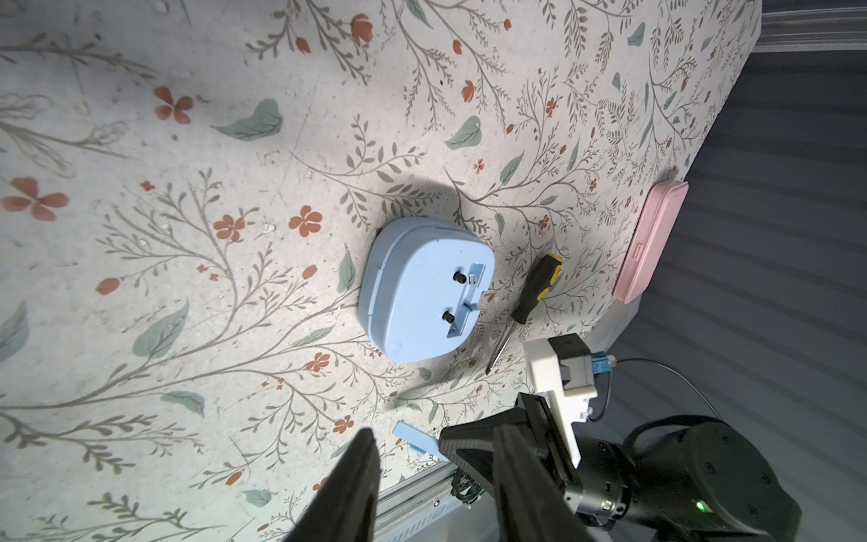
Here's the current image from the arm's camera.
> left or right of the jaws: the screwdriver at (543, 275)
Hmm, right.
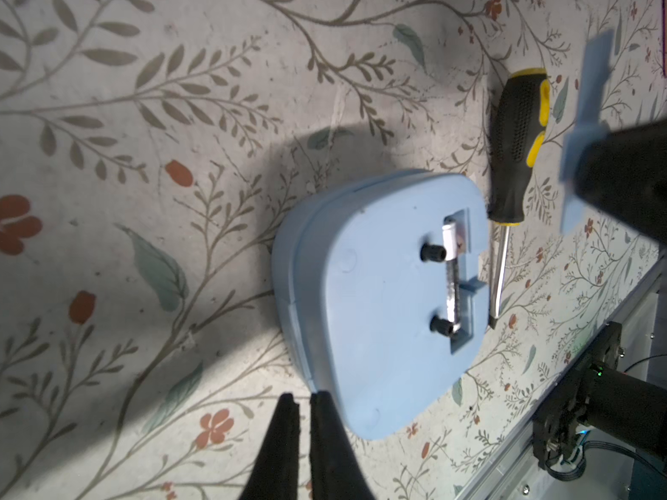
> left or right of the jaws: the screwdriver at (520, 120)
Hmm, right.
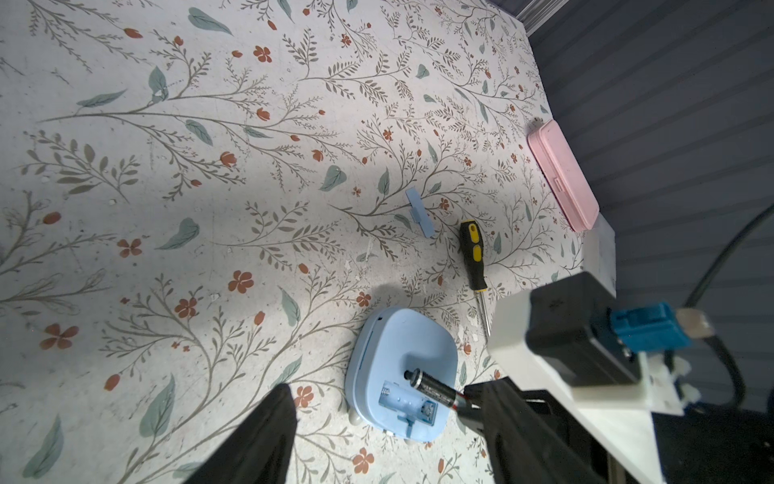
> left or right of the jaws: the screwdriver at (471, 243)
Hmm, right.
